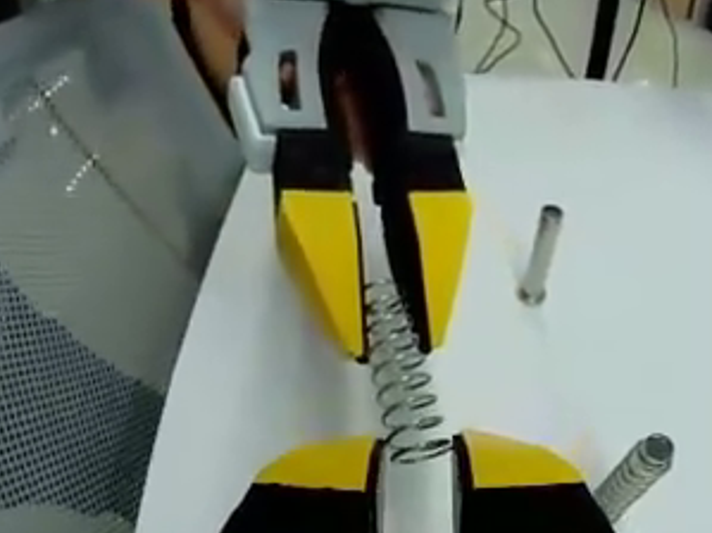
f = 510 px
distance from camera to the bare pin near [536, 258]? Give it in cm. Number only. 25.0
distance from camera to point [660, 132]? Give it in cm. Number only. 42.2
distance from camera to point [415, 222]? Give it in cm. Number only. 14.8
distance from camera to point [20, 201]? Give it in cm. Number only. 21.5
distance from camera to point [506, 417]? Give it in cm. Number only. 21.4
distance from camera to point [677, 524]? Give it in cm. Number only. 16.1
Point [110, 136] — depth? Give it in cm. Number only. 28.1
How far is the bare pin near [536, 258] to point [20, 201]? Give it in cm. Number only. 26.9
